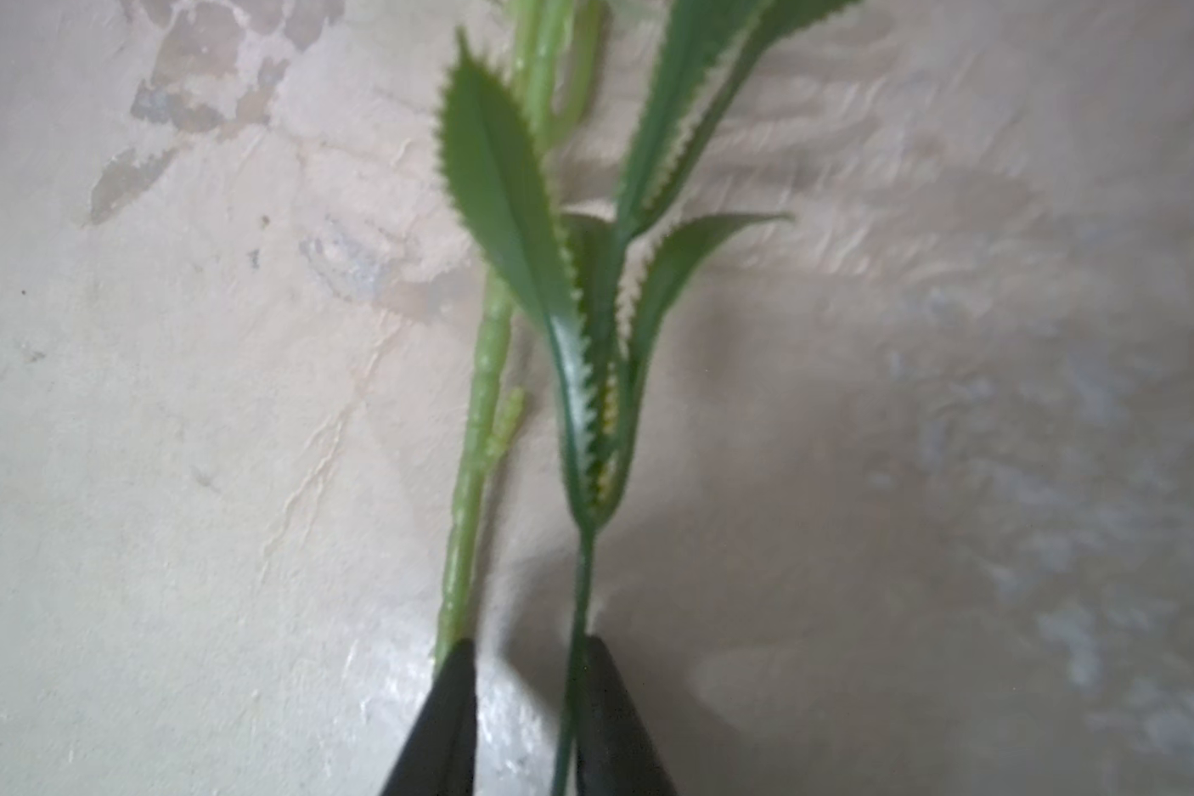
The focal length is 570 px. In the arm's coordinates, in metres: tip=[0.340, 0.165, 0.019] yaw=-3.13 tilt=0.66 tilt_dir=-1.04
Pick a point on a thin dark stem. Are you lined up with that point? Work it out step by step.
Thin dark stem: at (580, 582)
Spot straight below the gripper: (549, 658)
Error right in the image ~ 0.008 m
Error up in the image ~ 0.016 m
Image right, in the arm's axes = (cos(yaw), sin(yaw)) = (cos(-3.13), sin(-3.13)) = (-1.000, -0.012)
Image up, in the arm's axes = (-sin(yaw), cos(yaw)) = (0.012, -1.000)
Move = error right * image right + error up * image up = 0.008 * (-1.000, -0.012) + 0.016 * (0.012, -1.000) = (-0.008, -0.016) m
Goal = tip + move = (0.340, 0.165) + (-0.008, -0.016) = (0.332, 0.149) m
Distance to move = sqrt((-0.008)**2 + (-0.016)**2) = 0.018 m
Lined up (within 0.02 m)? 0.018 < 0.02, so yes
